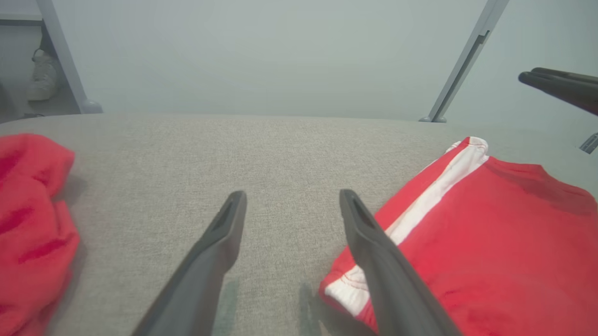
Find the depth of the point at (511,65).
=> Its depth is about 70.3 cm.
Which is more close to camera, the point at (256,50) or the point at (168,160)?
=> The point at (168,160) is closest.
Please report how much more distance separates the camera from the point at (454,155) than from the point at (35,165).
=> The point at (454,155) is 11.9 cm farther back.
